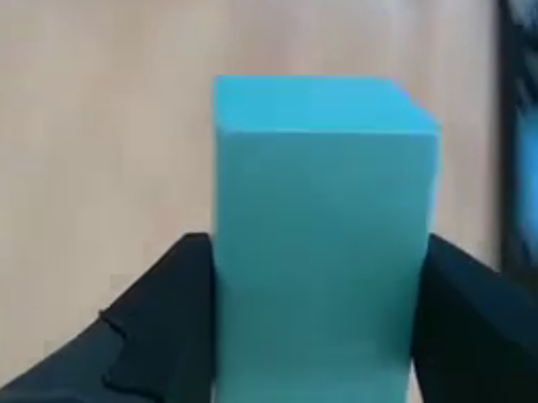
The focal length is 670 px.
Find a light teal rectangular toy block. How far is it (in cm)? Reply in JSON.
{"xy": [329, 142], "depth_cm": 8.8}
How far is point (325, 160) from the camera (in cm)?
8.9
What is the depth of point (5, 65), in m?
0.38
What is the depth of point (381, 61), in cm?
56.1
